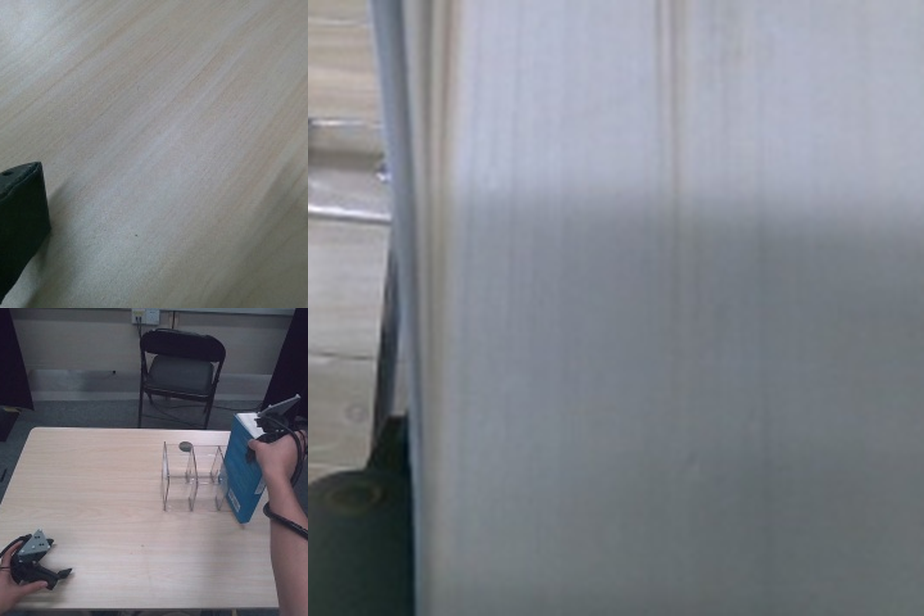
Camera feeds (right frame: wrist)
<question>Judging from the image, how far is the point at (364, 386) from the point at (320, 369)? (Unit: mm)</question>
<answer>Roughly 20 millimeters.</answer>
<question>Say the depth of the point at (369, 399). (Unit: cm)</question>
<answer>Roughly 28.9 centimeters.</answer>
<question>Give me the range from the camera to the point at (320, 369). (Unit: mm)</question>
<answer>Roughly 289 millimeters.</answer>
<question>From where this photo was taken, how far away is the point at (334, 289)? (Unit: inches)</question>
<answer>Roughly 11.6 inches.</answer>
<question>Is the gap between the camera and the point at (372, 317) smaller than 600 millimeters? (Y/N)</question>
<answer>Y.</answer>
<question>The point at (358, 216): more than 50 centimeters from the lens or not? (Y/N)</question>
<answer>N.</answer>
